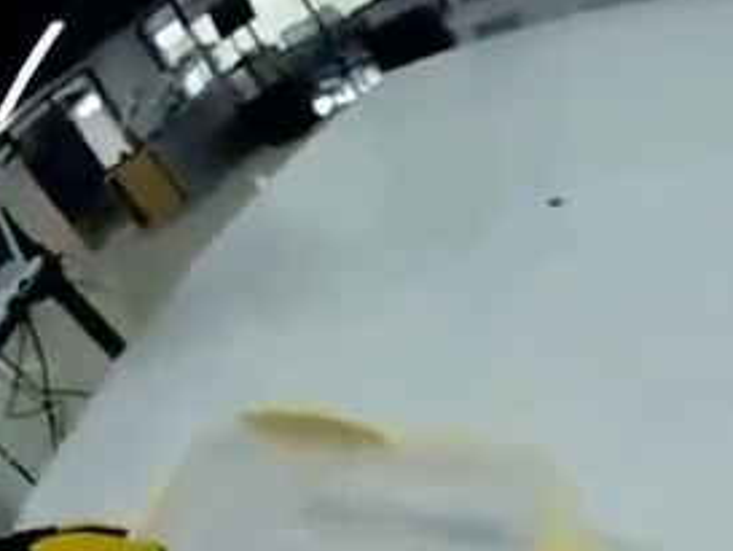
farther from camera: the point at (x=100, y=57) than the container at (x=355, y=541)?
yes
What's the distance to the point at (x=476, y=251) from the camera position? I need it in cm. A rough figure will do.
about 37 centimetres
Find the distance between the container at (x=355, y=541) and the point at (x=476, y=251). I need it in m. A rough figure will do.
about 0.21 metres
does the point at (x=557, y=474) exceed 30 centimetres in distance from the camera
no
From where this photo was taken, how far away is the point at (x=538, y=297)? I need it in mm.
about 300 millimetres
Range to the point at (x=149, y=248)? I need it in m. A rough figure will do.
about 4.59 metres
